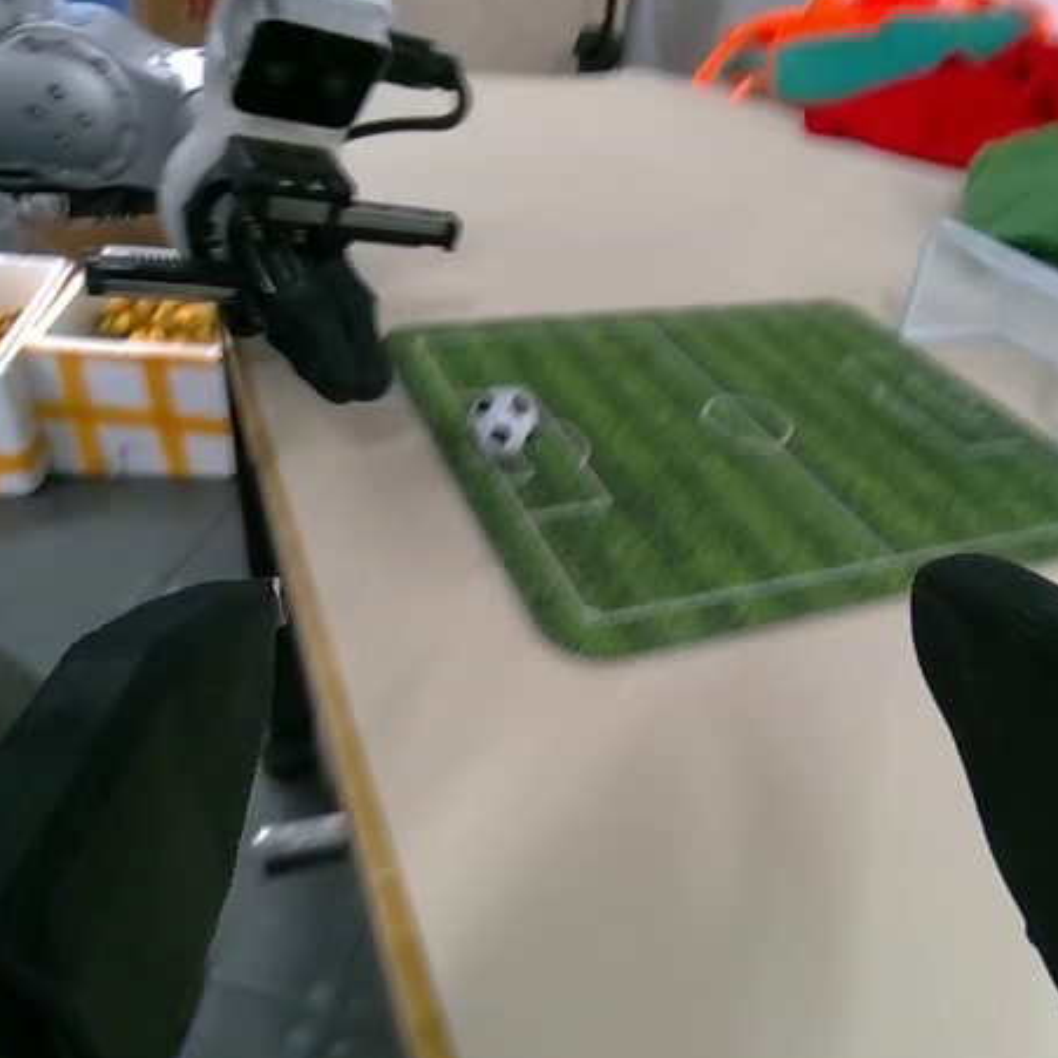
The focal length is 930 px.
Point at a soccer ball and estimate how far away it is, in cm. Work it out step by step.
Location: (503, 414)
Edges: (470, 421), (538, 421)
Apparent size = 538 - 470 = 68 px
Physical size ≈ 2.3 cm
Distance = focal length * physical size / apparent size = 930 * 2.3 / 68 = 31.5 cm
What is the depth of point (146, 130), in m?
0.352
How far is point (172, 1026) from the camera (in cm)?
7.3
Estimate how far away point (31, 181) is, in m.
0.363
